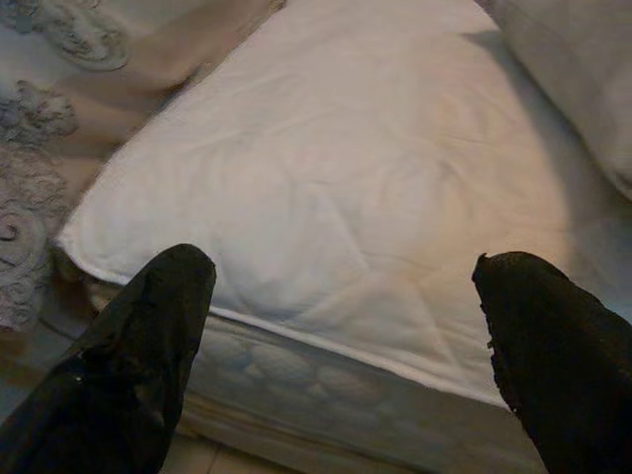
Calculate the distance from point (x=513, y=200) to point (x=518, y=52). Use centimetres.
16.7 centimetres

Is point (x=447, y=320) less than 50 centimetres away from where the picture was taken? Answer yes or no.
Yes

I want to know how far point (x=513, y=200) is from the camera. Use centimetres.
30.0 centimetres

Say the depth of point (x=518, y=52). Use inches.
14.7 inches

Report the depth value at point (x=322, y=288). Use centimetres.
30.9 centimetres

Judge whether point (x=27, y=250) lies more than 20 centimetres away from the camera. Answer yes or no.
Yes

